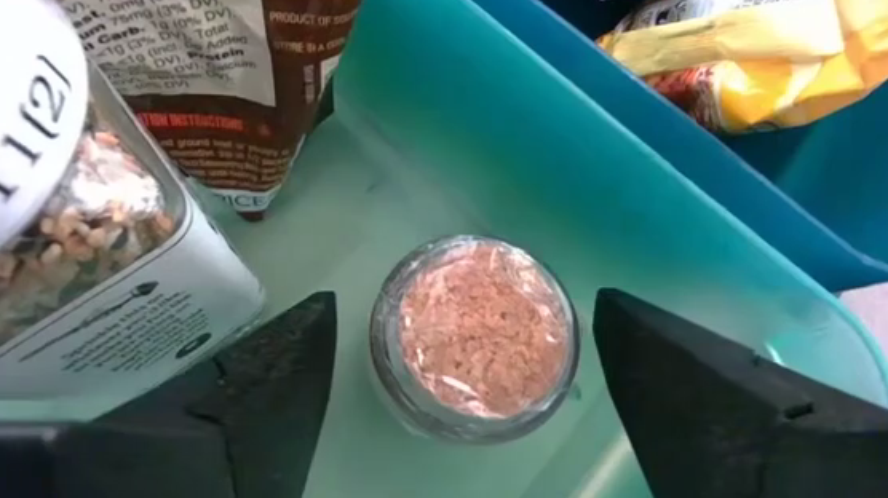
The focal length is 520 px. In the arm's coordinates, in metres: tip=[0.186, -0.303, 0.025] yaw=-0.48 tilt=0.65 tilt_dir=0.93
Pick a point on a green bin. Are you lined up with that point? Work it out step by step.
Green bin: pixel (382, 168)
Spot straight below the gripper: (467, 310)
Error right in the picture ≈ -0.017 m
Error up in the picture ≈ 0.048 m
Picture right, in the arm's axes = (cos(yaw), sin(yaw)) = (cos(-0.48), sin(-0.48)) = (0.887, -0.462)
Picture up, in the arm's axes = (-sin(yaw), cos(yaw)) = (0.462, 0.887)
Move = error right * picture right + error up * picture up = -0.017 * (0.887, -0.462) + 0.048 * (0.462, 0.887) = (0.007, 0.050) m
New position = tip + move = (0.186, -0.303) + (0.007, 0.050) = (0.193, -0.253) m
Length of the move = sqrt(0.007^2 + 0.050^2) = 0.050 m
Lined up (within 0.02 m)? 0.050 >= 0.02, so no
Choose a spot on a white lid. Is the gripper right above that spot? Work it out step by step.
White lid: pixel (15, 201)
Spot straight below the gripper: (467, 310)
Error right in the picture ≈ -0.057 m
Error up in the picture ≈ 0.003 m
Picture right, in the arm's axes = (cos(yaw), sin(yaw)) = (cos(-0.48), sin(-0.48)) = (0.887, -0.462)
Picture up, in the arm's axes = (-sin(yaw), cos(yaw)) = (0.462, 0.887)
Move = error right * picture right + error up * picture up = -0.057 * (0.887, -0.462) + 0.003 * (0.462, 0.887) = (-0.049, 0.029) m
New position = tip + move = (0.186, -0.303) + (-0.049, 0.029) = (0.137, -0.274) m
Length of the move = sqrt((-0.049)^2 + 0.029^2) = 0.057 m
Lined up (within 0.02 m)? 0.057 >= 0.02, so no
